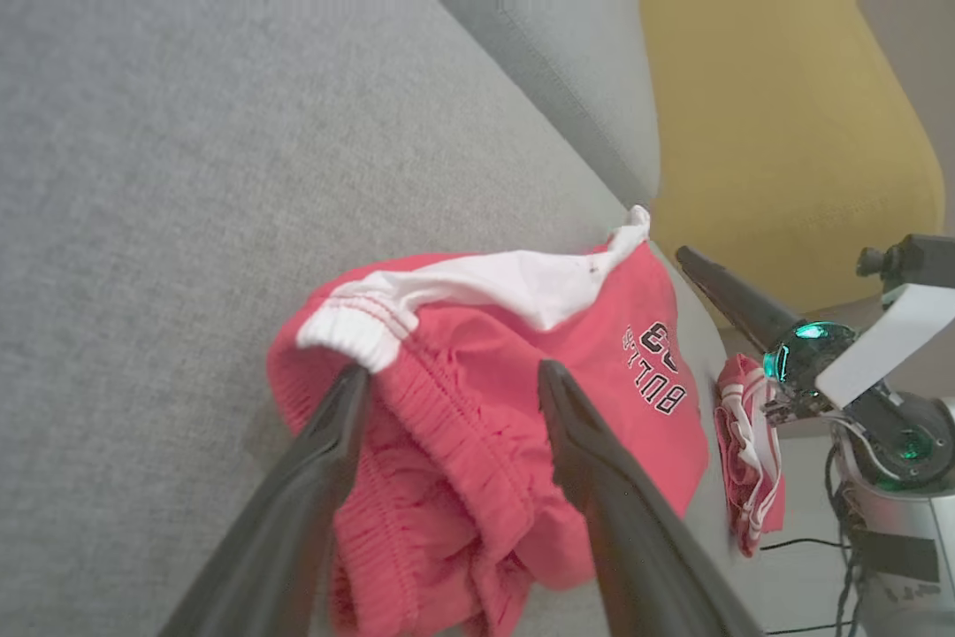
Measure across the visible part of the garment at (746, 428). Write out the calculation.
True size ≈ 18.3 cm
Edges: (739, 354), (759, 541)
Apparent size = sqrt((759 - 739)^2 + (541 - 354)^2) = 188 px
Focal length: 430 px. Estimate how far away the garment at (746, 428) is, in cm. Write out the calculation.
Depth = focal length * true size / apparent size = 430 * 18.3 / 188 = 41.9 cm
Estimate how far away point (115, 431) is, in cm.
9.8
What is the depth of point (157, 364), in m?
0.107
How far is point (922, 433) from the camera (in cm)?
22.3
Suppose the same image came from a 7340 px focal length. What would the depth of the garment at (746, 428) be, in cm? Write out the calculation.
Depth = focal length * true size / apparent size = 7340 * 18.3 / 188 = 714.5 cm
